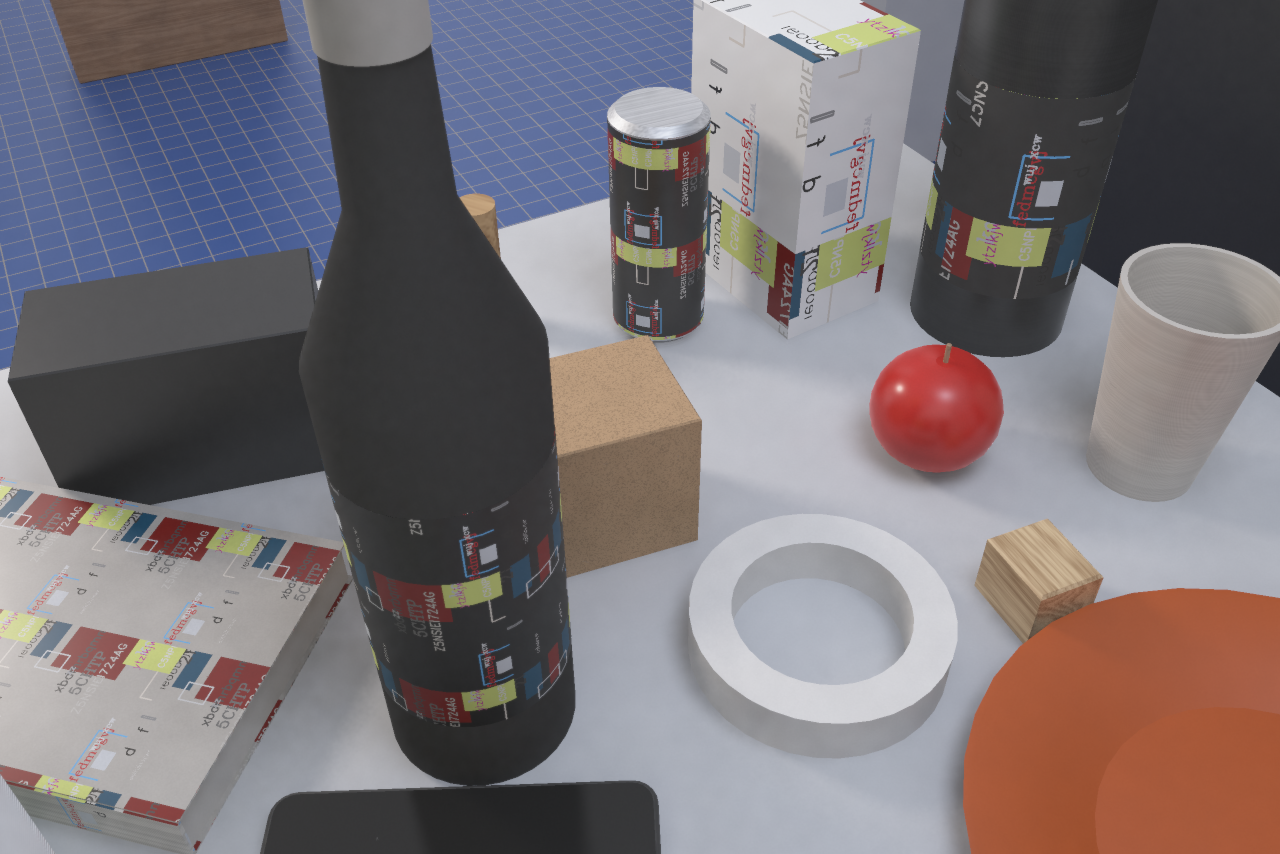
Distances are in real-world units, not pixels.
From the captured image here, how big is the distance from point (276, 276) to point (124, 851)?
265 millimetres

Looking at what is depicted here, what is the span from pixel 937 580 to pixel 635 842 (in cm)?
17.1

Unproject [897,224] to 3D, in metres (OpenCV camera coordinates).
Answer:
(0.168, -0.132, 0.753)

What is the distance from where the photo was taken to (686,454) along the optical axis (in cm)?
50.6

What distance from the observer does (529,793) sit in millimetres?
439

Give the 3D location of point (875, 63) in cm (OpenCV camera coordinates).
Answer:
(11.7, -18.1, 57.4)

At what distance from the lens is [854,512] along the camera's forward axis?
1.836ft

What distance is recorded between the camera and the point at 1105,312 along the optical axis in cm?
67.9

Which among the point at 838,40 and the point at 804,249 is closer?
the point at 838,40

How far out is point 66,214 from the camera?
2.278m

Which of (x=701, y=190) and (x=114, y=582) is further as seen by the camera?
(x=701, y=190)

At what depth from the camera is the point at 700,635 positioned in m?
0.475

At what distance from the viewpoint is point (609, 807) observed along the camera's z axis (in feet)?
1.426

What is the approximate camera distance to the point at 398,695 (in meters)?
0.426

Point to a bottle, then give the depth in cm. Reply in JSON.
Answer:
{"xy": [434, 421], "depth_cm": 32.7}

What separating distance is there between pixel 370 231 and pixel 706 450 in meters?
0.309

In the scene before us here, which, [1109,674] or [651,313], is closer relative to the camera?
[1109,674]

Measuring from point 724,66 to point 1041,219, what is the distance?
0.183 metres
